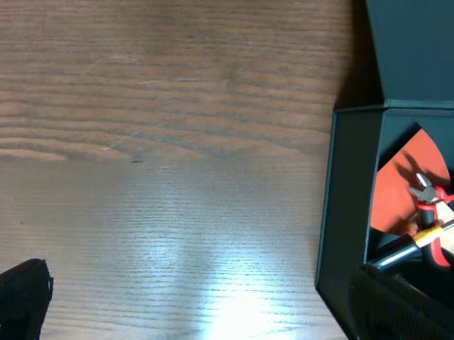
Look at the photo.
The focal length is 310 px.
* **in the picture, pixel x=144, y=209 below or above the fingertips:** above
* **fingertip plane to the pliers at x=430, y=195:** 15.2cm
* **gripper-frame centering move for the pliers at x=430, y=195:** 19.5cm right / 6.0cm down
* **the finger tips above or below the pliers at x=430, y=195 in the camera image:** below
